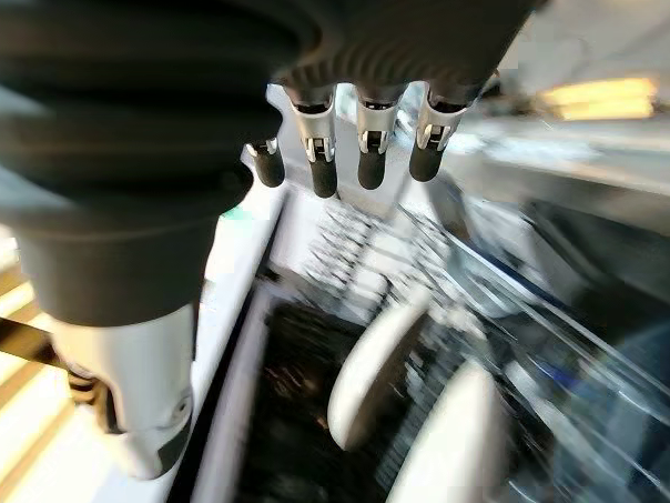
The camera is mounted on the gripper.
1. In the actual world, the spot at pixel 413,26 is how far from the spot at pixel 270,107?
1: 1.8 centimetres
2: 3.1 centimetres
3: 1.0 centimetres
2: 3.1 centimetres
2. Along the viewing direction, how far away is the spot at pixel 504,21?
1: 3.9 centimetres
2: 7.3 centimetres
2: 7.3 centimetres
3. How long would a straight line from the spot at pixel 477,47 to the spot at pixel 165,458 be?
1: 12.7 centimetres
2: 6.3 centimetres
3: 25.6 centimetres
1: 12.7 centimetres
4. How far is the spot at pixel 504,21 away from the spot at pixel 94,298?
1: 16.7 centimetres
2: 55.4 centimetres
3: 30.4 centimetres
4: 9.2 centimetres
4: 9.2 centimetres
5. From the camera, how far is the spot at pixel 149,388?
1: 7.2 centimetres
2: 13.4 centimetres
1: 7.2 centimetres
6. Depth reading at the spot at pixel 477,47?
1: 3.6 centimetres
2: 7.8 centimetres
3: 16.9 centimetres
2: 7.8 centimetres
